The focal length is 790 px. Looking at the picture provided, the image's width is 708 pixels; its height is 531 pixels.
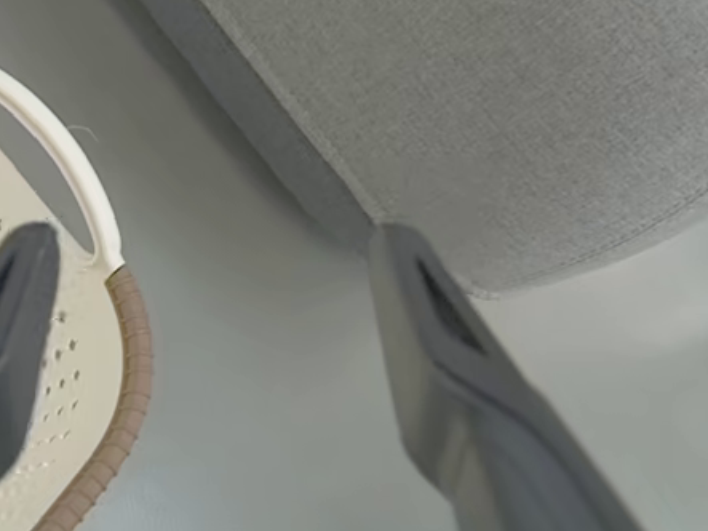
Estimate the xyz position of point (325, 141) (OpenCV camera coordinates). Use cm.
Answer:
(-1.4, -6.2, 39.4)

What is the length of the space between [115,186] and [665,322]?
1.607 feet

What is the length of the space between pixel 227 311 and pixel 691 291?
0.478 m

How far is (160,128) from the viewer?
1.510ft

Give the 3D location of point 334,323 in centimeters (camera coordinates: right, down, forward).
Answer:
(-1.3, 3.5, 49.1)

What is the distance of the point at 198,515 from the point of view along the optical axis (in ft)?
1.284

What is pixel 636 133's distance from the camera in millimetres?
333

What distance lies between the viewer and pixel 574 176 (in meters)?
0.351

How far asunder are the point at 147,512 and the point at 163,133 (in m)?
0.217

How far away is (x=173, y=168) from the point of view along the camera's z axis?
457mm

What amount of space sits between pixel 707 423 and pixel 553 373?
17.2 cm

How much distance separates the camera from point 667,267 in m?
0.751

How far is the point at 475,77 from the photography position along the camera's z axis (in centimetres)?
34.2

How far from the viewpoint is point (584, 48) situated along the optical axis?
32.1 centimetres

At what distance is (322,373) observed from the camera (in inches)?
18.58

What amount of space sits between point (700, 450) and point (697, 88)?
433 millimetres

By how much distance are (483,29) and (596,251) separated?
0.116 m

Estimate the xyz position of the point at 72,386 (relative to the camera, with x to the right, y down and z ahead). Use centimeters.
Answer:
(-10.8, 4.7, 29.3)
